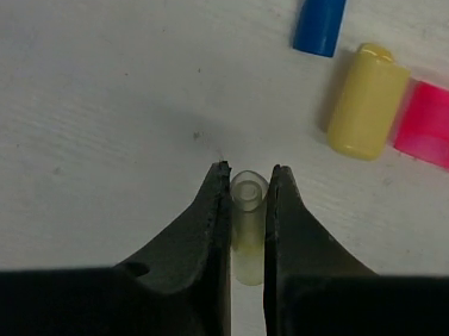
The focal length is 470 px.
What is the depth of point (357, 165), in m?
0.199
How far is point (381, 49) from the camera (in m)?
0.188
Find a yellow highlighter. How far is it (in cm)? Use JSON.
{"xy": [374, 85], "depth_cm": 17.7}
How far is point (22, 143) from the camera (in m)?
0.176
